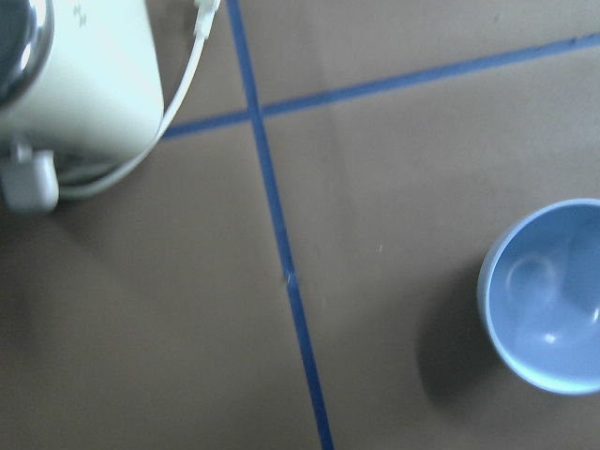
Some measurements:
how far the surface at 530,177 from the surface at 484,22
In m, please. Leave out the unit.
0.129
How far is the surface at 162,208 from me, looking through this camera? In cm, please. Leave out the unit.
34.7
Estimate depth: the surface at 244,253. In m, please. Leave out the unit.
0.349
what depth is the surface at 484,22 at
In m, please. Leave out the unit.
0.346
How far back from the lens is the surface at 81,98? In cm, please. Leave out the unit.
21.2
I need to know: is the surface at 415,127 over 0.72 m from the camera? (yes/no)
No
